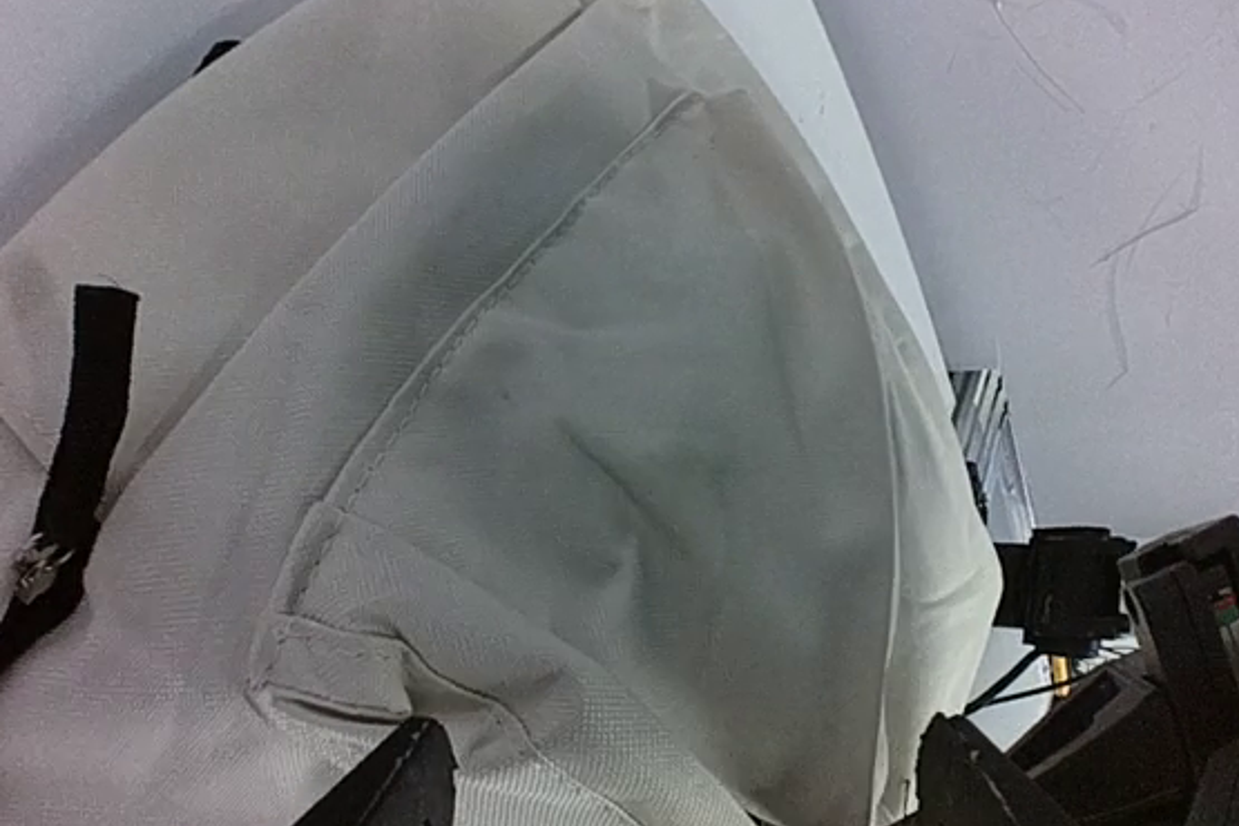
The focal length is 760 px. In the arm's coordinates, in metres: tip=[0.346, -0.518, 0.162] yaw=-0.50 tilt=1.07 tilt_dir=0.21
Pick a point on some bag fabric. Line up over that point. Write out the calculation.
Bag fabric: at (539, 438)
Going straight down, the gripper lands at: (497, 697)
Gap right in the image: about 0.021 m
Gap up in the image: about 0.047 m
Image right, in the arm's axes = (cos(yaw), sin(yaw)) = (cos(-0.50), sin(-0.50)) = (0.878, -0.479)
Image up, in the arm's axes = (-sin(yaw), cos(yaw)) = (0.479, 0.878)
Move = gap right * image right + gap up * image up = 0.021 * (0.878, -0.479) + 0.047 * (0.479, 0.878) = (0.041, 0.031) m
Goal = tip + move = (0.346, -0.518) + (0.041, 0.031) = (0.387, -0.487) m
Length of the move = sqrt(0.041^2 + 0.031^2) = 0.051 m
Lined up before the move (within 0.02 m)? 0.051 >= 0.02, so no
